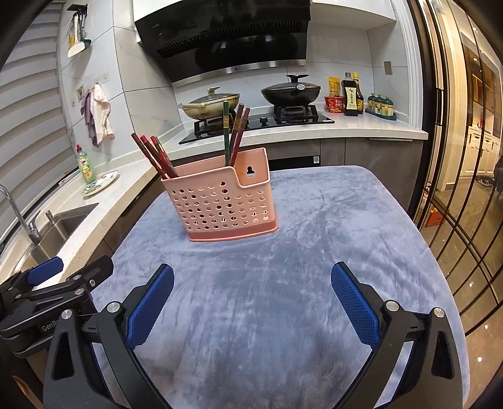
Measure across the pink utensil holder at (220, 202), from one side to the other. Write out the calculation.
Real span ≈ 15.9 cm
Edges: (212, 158), (229, 239)
Apparent span = sqrt((229 - 212)^2 + (239 - 158)^2) = 83 px
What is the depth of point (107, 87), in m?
0.583
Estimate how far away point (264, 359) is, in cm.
18.4
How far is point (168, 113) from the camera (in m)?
1.046
